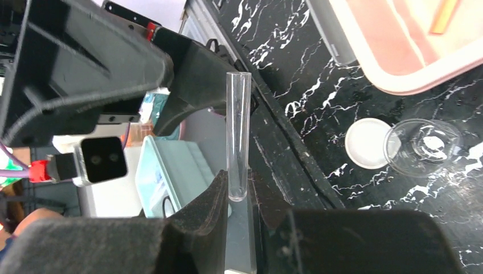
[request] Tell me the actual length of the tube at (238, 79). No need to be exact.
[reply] 7 centimetres
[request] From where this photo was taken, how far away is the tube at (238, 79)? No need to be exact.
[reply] 13 centimetres
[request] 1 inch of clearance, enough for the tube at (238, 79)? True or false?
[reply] true
